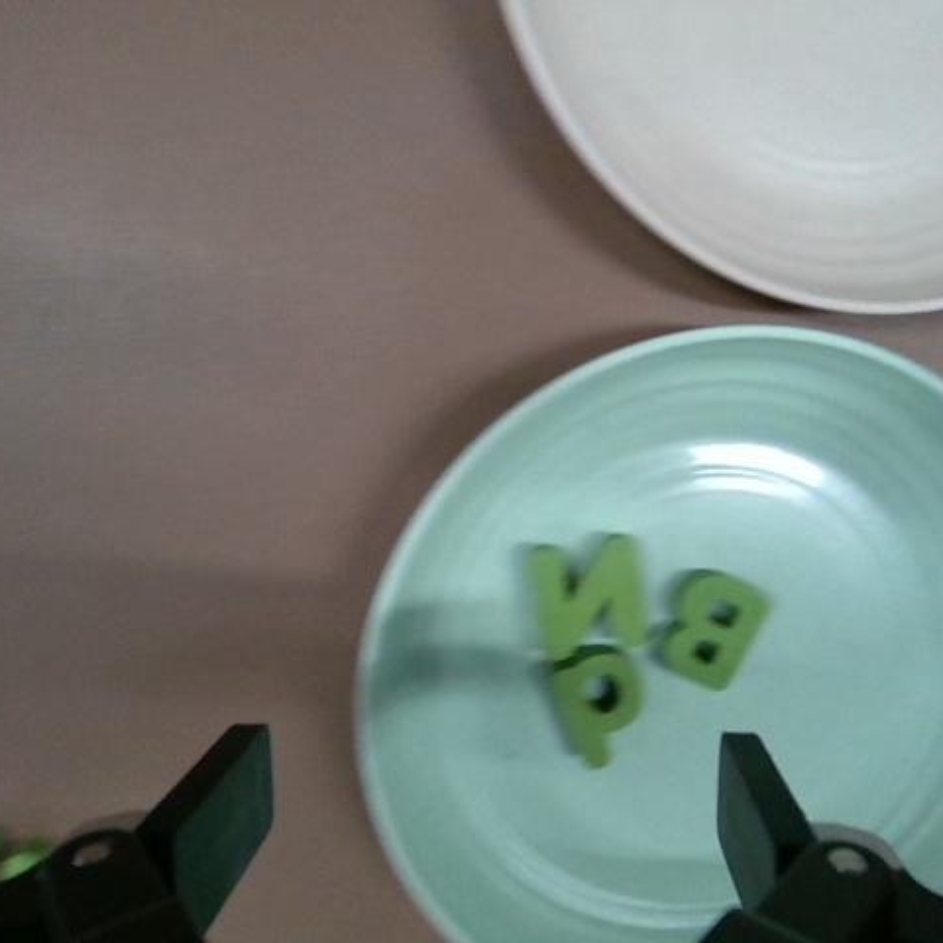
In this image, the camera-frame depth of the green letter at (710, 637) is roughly 21.2 centimeters.
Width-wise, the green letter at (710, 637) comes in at 2.3 centimeters.
